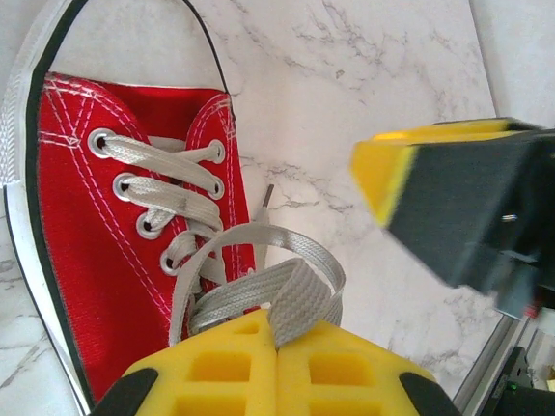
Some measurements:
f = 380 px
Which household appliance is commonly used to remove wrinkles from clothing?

An iron

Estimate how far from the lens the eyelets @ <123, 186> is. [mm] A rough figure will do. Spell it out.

one hundred thirty-three millimetres

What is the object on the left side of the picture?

A red lace-up shoe

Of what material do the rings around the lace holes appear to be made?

Metal

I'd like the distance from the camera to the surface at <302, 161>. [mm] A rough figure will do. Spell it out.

two hundred fifty-three millimetres

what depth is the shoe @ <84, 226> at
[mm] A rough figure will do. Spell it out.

one hundred twenty-four millimetres

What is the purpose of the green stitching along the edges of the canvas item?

The stitching visible on the canvas is white, not green.

